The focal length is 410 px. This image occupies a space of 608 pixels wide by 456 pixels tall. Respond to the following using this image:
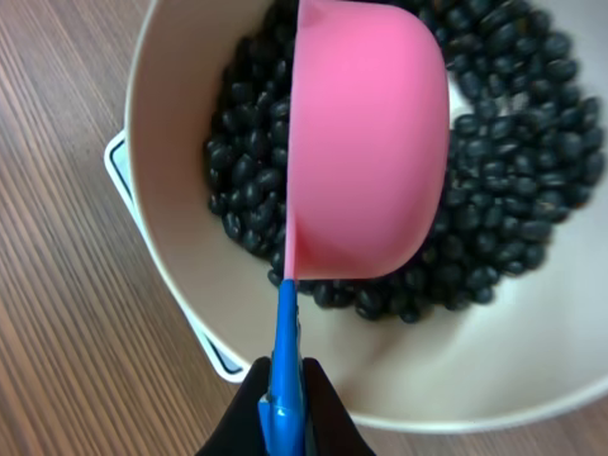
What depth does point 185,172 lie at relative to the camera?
5.87 inches

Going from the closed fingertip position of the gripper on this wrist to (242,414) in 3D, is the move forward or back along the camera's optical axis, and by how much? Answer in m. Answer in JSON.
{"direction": "back", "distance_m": 0.029}

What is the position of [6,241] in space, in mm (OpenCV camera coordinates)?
(-200, 9, 266)

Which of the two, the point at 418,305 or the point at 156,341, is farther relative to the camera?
the point at 156,341

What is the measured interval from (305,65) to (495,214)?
0.318ft

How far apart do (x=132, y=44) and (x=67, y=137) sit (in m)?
0.071

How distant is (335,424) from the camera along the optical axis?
6.3 centimetres

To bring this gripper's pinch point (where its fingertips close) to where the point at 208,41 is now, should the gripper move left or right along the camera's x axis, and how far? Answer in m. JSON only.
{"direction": "left", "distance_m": 0.031}

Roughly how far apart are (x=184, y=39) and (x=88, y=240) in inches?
6.36

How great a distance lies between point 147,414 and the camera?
0.817 ft

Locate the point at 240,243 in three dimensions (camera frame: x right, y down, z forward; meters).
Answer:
(-0.025, 0.006, 0.156)

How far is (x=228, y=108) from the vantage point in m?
0.157

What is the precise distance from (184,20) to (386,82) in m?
0.086

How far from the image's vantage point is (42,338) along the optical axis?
0.865ft

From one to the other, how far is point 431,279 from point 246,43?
115 millimetres

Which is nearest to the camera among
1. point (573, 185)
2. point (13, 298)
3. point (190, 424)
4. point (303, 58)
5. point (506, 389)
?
point (303, 58)

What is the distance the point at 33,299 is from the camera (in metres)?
0.264

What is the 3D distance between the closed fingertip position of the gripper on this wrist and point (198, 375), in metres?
0.165

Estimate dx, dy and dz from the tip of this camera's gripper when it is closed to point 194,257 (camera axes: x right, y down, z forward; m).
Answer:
(-0.033, -0.025, 0.044)

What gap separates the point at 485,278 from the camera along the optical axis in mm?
151

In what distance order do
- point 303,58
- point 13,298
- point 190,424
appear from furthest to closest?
1. point 13,298
2. point 190,424
3. point 303,58

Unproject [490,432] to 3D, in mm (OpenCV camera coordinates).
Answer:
(93, 102, 208)

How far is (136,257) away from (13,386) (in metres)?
0.136

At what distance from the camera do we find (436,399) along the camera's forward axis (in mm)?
120

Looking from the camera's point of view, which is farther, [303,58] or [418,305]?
[418,305]

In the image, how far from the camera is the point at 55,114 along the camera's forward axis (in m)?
0.252

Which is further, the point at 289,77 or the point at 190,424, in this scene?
the point at 190,424
